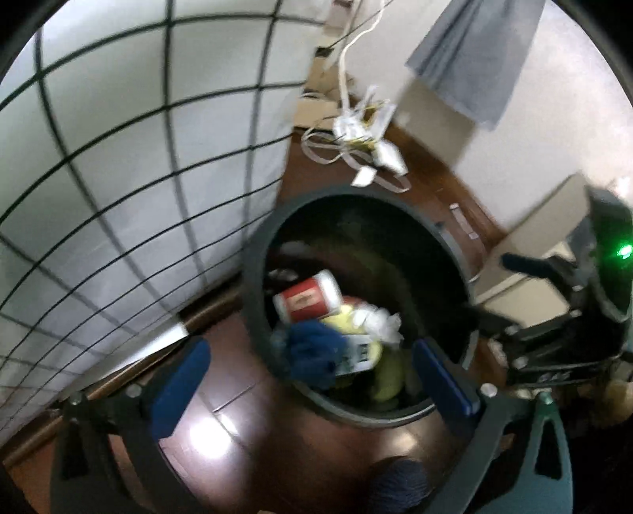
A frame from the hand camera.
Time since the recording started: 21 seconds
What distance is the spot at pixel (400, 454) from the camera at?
approx. 337mm

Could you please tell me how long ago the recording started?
21 seconds

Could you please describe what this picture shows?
A wide-angle view looks down past gripper jaws into a dark round container holding assorted items, on a shiny brown floor with white cables nearby.

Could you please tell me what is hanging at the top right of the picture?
It is a piece of grey cloth that looks like a towel.

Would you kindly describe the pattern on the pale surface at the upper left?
It has a grid of dark crossing lines that look curved in this view.

